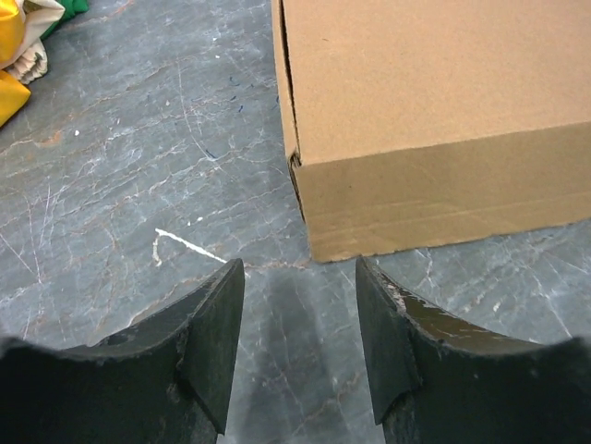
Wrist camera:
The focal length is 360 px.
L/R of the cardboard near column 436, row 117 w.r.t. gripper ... right
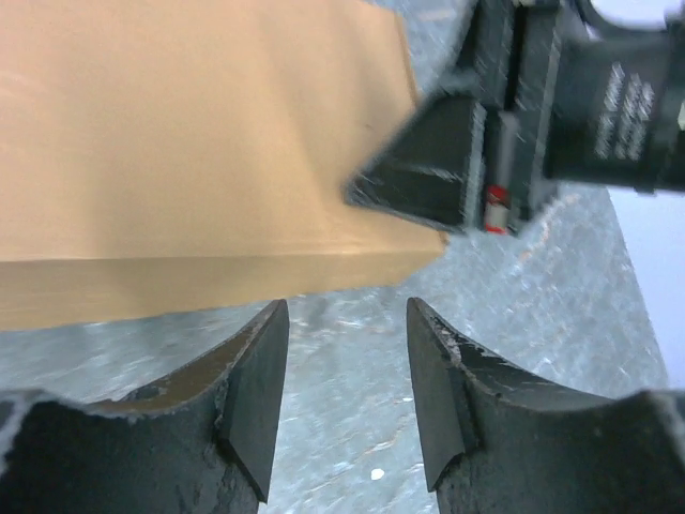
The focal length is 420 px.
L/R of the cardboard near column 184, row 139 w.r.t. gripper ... left
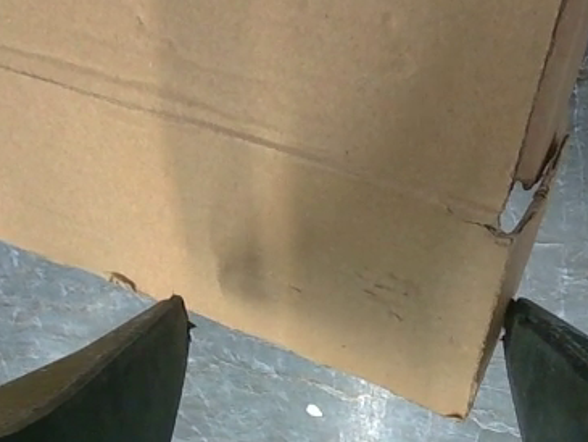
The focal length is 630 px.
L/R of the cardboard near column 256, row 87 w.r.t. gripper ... left
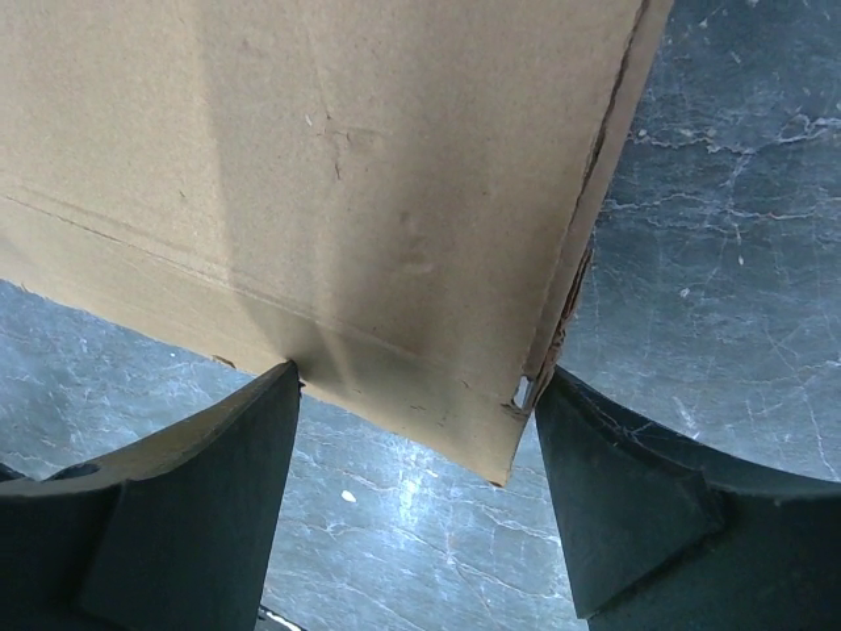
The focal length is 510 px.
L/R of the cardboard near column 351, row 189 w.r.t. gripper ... left
